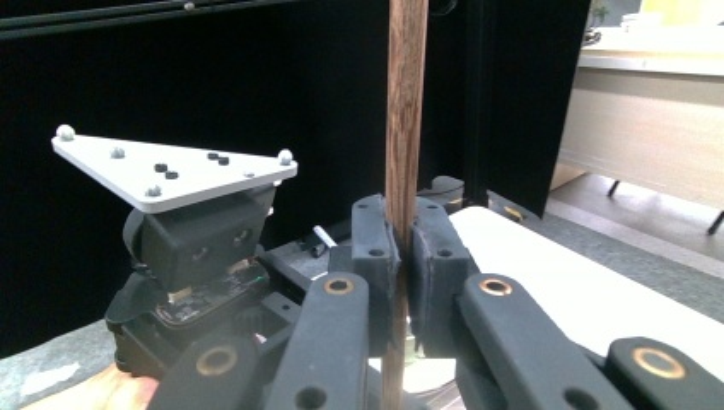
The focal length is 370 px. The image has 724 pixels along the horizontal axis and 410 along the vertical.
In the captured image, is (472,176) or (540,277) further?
(472,176)

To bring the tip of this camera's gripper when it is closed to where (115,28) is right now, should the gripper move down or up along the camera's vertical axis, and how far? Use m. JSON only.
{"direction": "up", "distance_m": 0.461}

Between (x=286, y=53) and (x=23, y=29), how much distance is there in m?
0.653

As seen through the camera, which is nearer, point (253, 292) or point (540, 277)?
point (253, 292)

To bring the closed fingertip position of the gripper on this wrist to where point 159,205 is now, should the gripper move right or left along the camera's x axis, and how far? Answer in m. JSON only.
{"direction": "left", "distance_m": 0.070}

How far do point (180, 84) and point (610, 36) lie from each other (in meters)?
1.696

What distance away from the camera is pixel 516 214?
70.44 inches

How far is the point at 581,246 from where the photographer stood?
1.551 metres

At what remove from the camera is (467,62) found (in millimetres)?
1524

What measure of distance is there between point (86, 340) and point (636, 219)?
2342mm

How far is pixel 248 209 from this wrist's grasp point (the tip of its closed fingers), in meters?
0.059

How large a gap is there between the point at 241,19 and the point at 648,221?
1.831 metres

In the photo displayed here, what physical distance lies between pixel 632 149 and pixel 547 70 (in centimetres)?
50.9

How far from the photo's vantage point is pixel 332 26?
1262mm

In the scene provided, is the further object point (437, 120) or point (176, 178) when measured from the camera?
point (437, 120)

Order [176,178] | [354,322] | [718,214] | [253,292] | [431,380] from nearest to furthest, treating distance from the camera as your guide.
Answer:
[354,322] < [176,178] < [253,292] < [431,380] < [718,214]

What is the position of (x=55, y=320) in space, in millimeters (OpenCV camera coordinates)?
(-995, 380, 1198)

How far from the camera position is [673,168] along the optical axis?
1333 mm

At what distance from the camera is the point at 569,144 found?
165.0cm

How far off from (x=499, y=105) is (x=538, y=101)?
181 mm

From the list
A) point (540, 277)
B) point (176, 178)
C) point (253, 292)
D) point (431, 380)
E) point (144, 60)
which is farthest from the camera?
point (144, 60)

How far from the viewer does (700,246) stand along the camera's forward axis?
1.450 metres

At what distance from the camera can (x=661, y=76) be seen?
4.139 feet

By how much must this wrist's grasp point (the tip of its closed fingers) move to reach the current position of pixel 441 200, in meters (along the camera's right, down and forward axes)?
(0.400, -0.021, 1.781)

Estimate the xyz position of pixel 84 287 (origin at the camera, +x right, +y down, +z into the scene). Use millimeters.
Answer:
(-890, 271, 1185)

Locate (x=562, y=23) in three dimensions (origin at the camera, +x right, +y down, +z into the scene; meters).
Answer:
(0.643, -0.576, 1.175)

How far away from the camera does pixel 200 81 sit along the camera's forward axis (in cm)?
110.9
